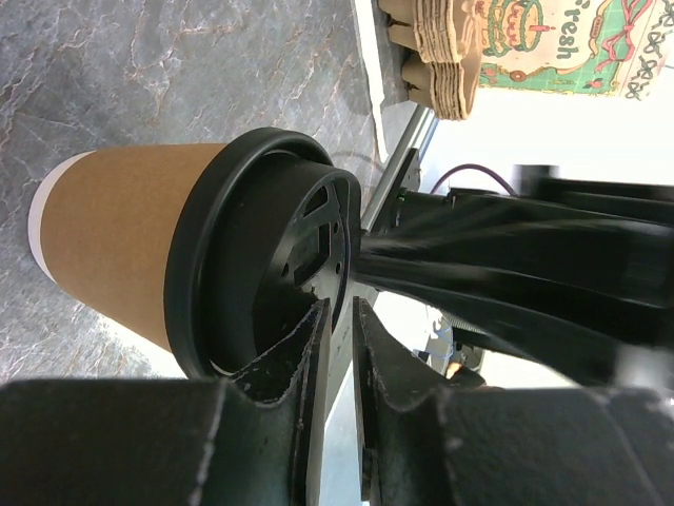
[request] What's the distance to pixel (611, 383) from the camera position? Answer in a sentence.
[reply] The range from the camera to pixel (611, 383) is 0.122 m.
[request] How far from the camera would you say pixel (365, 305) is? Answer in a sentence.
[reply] The camera is separated from pixel (365, 305) by 0.133 m.
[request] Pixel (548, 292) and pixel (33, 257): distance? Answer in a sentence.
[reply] distance from pixel (548, 292) to pixel (33, 257) is roughly 0.185 m
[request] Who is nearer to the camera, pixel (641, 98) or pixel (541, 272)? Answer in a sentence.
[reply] Looking at pixel (641, 98) and pixel (541, 272), the camera sits closer to pixel (541, 272).
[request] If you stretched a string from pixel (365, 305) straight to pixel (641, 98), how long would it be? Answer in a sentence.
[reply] The estimated distance from pixel (641, 98) to pixel (365, 305) is 0.535 m.
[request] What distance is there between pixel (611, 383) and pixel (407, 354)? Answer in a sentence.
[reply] The straight-line distance between pixel (611, 383) and pixel (407, 354) is 0.074 m.
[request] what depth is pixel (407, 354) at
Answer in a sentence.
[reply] Pixel (407, 354) is at a depth of 0.092 m.
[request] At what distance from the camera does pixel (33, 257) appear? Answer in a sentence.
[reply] The camera is separated from pixel (33, 257) by 0.151 m.
